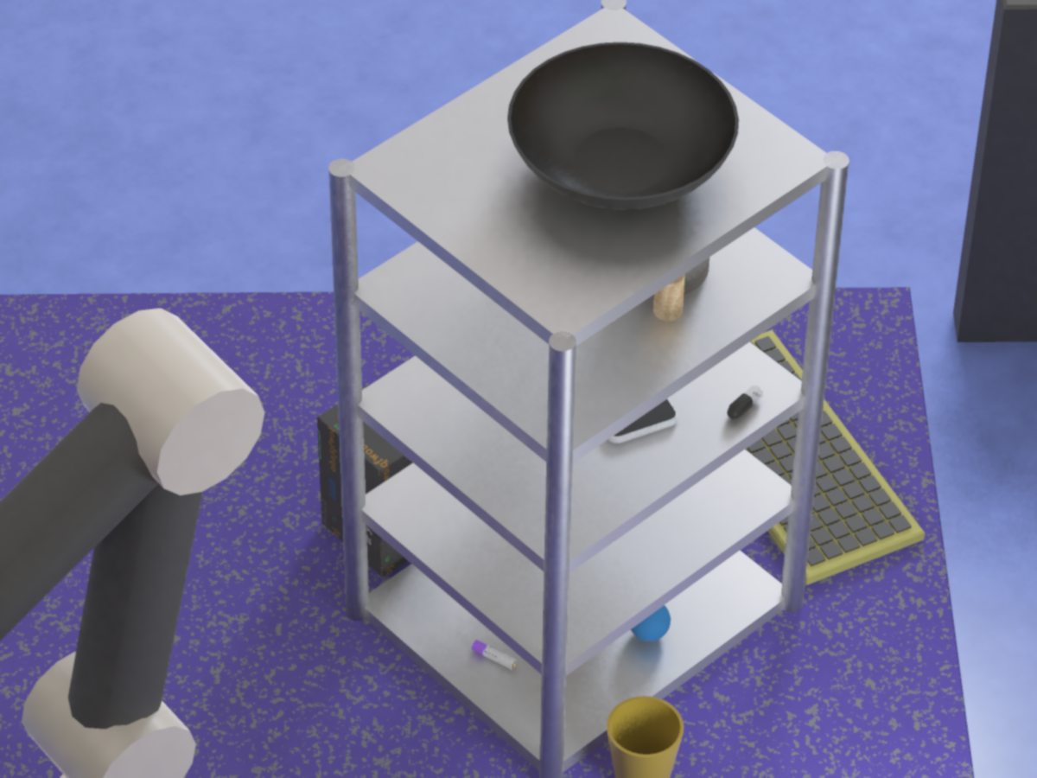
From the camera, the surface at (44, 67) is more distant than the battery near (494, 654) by 1.97 metres.
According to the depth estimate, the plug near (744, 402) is 3.21 metres from the camera.
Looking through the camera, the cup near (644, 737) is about 3.31 metres away.
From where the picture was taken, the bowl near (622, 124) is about 3.05 metres away.
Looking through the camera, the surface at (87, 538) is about 2.90 metres away.
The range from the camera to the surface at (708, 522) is 3.32 metres.
